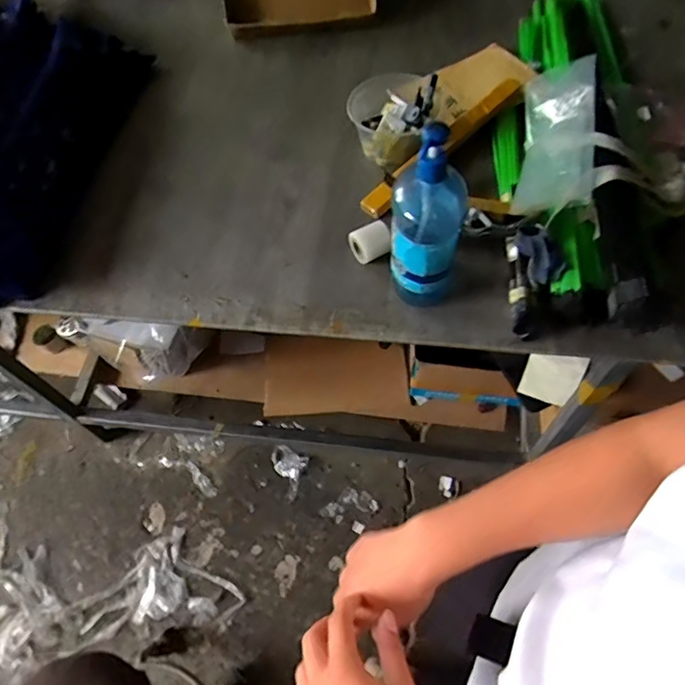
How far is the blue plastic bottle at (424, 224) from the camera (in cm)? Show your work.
Opposite edges: (433, 121), (426, 305)
True size ≈ 24.4 cm
Size in the image = √((433 − 426)² + (305 − 121)²) = 184 px
Focal length ≈ 510 px
Distance from the camera = focal length × true size / size in the image = 510 × 24.4 / 184 = 67.6 cm
